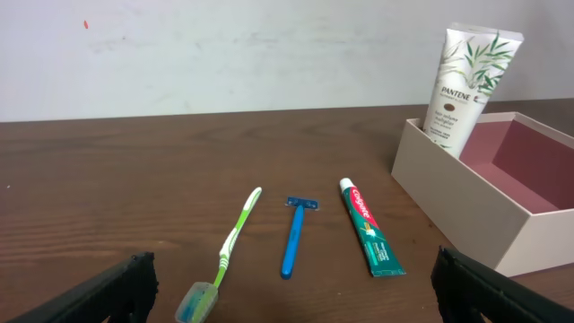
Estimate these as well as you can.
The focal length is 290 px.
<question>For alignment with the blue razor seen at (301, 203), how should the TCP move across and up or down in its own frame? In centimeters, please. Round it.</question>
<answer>right: 2 and down: 13</answer>
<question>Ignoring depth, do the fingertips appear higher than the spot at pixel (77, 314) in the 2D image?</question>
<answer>Yep.</answer>
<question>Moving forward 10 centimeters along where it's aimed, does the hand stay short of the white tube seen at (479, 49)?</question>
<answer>Yep.</answer>
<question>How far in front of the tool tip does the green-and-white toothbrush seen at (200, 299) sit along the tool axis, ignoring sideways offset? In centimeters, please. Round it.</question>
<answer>10</answer>
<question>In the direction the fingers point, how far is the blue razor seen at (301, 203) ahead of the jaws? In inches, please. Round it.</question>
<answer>9</answer>
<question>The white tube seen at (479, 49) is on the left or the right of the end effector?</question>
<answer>right</answer>
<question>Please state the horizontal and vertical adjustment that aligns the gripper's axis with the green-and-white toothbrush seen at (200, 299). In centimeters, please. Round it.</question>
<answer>left: 8 and down: 14</answer>
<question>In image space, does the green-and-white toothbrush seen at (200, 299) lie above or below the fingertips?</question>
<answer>Below.</answer>
